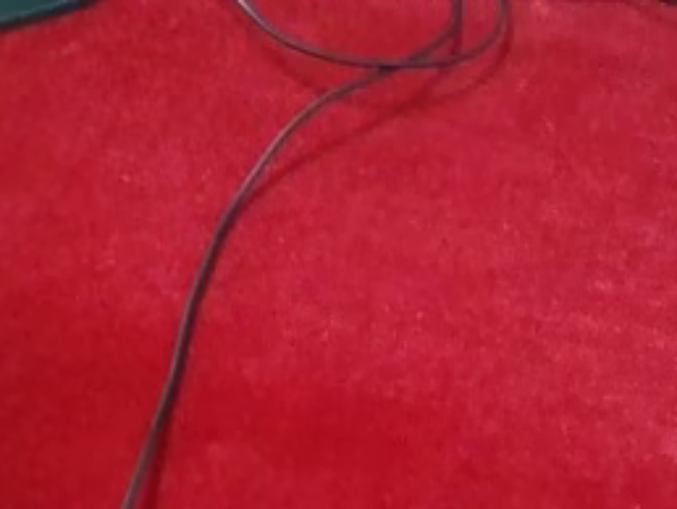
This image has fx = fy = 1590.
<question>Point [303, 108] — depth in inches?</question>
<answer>From the viewpoint of this photo, point [303, 108] is 20.4 inches away.</answer>
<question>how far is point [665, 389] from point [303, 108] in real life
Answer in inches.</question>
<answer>The distance separating point [303, 108] and point [665, 389] is roughly 6.0 inches.</answer>
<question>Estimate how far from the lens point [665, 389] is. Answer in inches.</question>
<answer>From where the picture was taken, point [665, 389] is about 17.7 inches away.</answer>
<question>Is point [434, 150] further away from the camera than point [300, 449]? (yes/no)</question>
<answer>yes</answer>
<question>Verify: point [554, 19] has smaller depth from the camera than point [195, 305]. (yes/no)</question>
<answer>no</answer>
